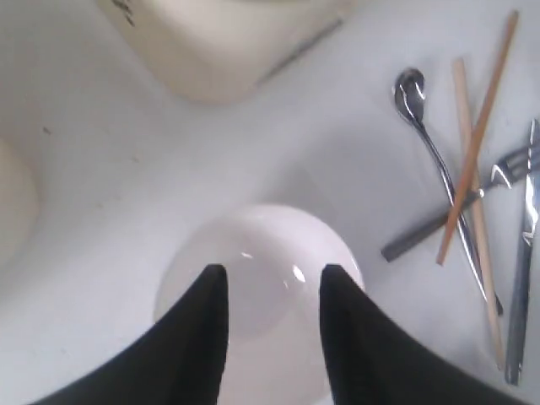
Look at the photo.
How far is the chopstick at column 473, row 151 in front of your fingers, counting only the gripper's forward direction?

About 22 centimetres.

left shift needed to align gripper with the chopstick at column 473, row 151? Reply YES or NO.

NO.

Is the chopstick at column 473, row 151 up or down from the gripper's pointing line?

Down.

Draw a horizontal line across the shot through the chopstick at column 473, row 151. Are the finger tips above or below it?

Below.

